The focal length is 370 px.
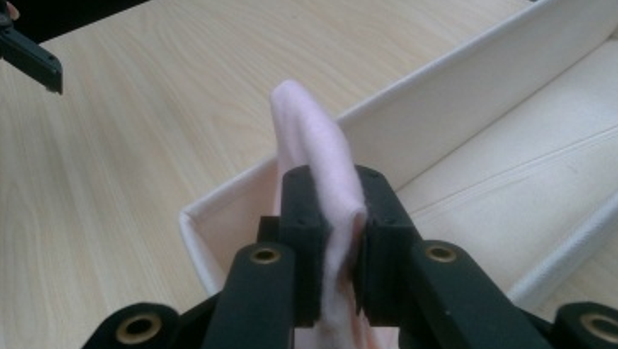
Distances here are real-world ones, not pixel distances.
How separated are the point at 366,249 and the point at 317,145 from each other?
3.3 cm

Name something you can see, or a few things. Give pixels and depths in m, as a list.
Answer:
- box (479,94): 0.247 m
- folded pink cloth (315,140): 0.102 m

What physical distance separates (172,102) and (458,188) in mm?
266

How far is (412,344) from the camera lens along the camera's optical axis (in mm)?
71

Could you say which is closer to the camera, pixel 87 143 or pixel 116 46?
pixel 87 143

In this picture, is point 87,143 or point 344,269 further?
point 87,143

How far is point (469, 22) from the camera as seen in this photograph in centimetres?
39.2

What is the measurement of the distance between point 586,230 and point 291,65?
0.297 m

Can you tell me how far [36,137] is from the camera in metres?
0.342

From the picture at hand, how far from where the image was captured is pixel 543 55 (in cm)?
27.2

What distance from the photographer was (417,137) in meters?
0.231

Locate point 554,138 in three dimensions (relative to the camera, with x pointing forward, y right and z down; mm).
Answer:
(278, 181, -26)

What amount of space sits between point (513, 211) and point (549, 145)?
0.229 feet

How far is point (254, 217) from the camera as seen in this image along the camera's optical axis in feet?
0.574

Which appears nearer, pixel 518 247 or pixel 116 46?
pixel 518 247

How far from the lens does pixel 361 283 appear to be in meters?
0.079

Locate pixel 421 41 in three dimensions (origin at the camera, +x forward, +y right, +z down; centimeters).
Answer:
(37.7, 11.4, -13.5)

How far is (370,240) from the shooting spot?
3.06 inches
